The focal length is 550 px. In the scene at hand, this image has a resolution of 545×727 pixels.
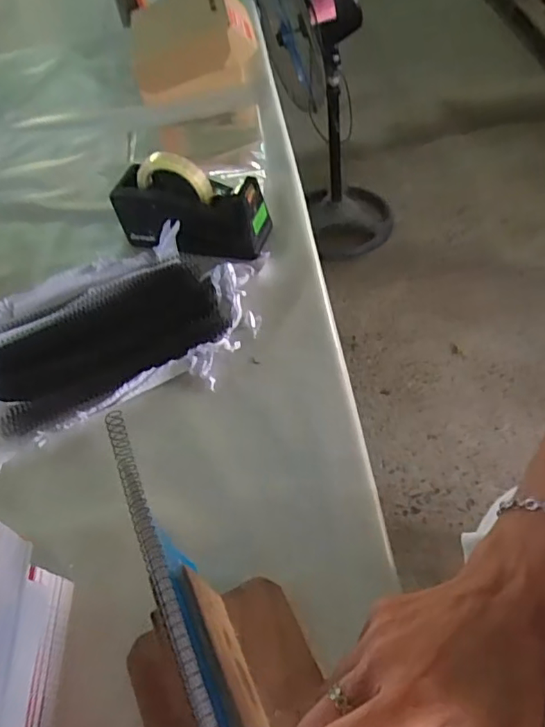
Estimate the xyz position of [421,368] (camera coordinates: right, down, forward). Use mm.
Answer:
(416, 13, 1539)

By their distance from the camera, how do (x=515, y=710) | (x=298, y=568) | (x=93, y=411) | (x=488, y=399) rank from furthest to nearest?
(x=488, y=399) > (x=93, y=411) > (x=298, y=568) > (x=515, y=710)

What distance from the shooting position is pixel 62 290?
28.38 inches

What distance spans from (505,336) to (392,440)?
448mm

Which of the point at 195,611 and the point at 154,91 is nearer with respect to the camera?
the point at 195,611

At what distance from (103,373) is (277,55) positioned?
107.3 centimetres

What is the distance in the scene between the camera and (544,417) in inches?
54.49

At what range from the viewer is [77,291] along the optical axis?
2.358ft

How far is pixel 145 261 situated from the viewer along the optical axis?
73.3cm

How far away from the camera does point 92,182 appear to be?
0.86 meters

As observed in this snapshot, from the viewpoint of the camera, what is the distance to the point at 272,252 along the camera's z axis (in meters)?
0.73

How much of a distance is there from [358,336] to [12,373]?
1125mm

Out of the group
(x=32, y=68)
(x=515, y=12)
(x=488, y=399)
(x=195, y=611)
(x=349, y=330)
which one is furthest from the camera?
(x=515, y=12)

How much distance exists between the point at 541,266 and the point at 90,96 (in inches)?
50.77

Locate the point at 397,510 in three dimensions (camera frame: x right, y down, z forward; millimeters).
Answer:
(301, 354, 1328)

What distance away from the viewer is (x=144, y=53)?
0.94m

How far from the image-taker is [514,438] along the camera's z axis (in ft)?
4.50

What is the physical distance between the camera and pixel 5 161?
37.23 inches

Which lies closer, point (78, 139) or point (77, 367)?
point (77, 367)

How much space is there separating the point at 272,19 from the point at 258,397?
113.2 centimetres

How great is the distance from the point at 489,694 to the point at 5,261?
2.616 feet

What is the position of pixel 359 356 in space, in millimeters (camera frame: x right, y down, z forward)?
(250, -21, 1587)

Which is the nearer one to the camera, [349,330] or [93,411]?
[93,411]
